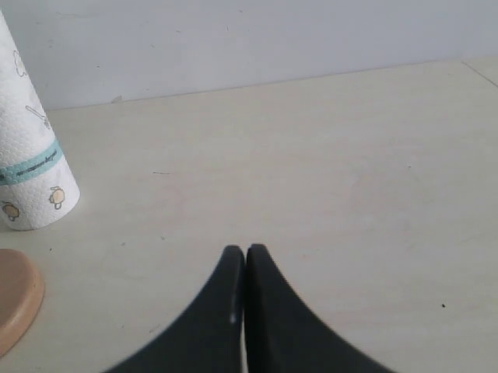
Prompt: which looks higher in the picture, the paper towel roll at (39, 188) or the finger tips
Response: The paper towel roll at (39, 188).

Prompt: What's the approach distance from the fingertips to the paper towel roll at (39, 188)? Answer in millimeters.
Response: Approx. 269 mm.

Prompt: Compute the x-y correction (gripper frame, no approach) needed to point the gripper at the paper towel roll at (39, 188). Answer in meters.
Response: 0.212 m left and 0.085 m down.

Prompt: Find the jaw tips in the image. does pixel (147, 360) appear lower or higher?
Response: Lower.

